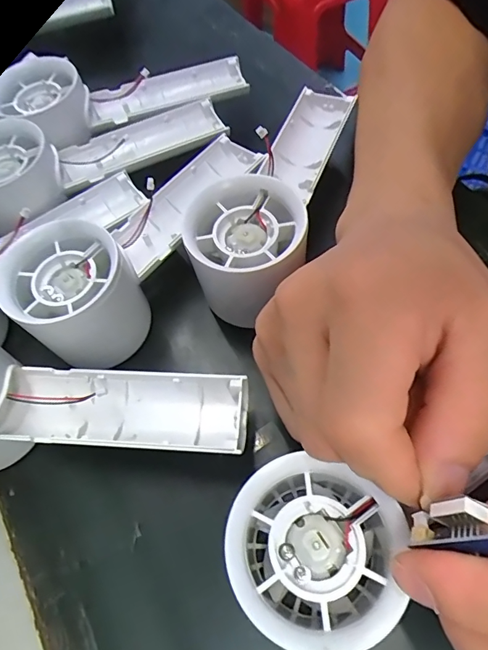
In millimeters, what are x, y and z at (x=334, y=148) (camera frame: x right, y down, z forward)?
(50, -99, 246)

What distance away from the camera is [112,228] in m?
0.23

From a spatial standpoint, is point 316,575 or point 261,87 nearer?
point 316,575

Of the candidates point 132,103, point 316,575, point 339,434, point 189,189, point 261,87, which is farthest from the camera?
point 261,87

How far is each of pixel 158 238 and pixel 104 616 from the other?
0.18 metres

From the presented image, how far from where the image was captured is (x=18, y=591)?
18.5 centimetres

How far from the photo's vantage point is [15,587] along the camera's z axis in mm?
186

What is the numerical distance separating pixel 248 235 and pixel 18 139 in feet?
0.50

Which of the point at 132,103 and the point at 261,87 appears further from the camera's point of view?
the point at 261,87

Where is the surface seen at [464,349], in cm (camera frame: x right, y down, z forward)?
(6.3, 0.7, 12.5)

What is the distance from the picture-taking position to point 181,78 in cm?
29.9

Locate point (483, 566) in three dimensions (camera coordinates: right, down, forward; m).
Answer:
(0.055, 0.056, 0.100)

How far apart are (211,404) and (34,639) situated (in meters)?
0.12

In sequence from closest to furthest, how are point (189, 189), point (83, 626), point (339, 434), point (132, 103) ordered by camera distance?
point (339, 434) < point (83, 626) < point (189, 189) < point (132, 103)

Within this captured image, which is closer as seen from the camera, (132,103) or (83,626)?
(83,626)

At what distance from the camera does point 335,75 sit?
1.49 meters

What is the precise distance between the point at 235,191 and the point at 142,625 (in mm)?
194

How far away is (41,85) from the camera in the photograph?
27.6cm

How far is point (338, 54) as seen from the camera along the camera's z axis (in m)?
1.44

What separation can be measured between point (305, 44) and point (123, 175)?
3.445 feet

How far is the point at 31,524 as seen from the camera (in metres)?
0.20

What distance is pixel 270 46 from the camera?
0.43m

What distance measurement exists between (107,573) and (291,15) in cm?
125.5
